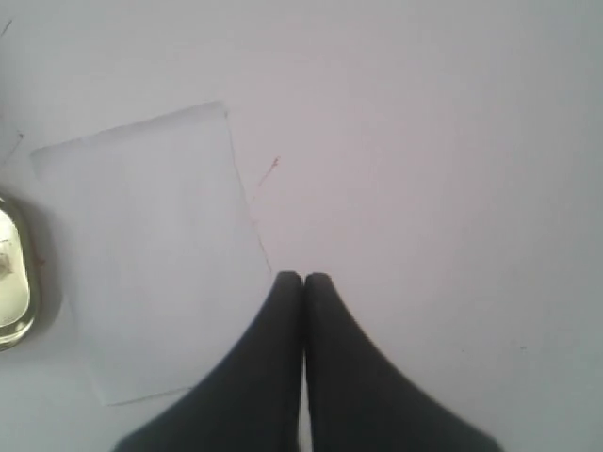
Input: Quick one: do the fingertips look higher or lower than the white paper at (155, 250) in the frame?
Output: The fingertips are lower in the frame.
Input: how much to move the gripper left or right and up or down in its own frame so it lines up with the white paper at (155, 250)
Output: In the end effector's frame, pointing the fingers straight at the white paper at (155, 250) calls for a shift of 75 mm left and 39 mm down.
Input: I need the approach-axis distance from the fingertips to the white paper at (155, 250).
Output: Ignoring sideways offset, the white paper at (155, 250) is ahead of the fingertips along the gripper's pointing direction by 123 mm.
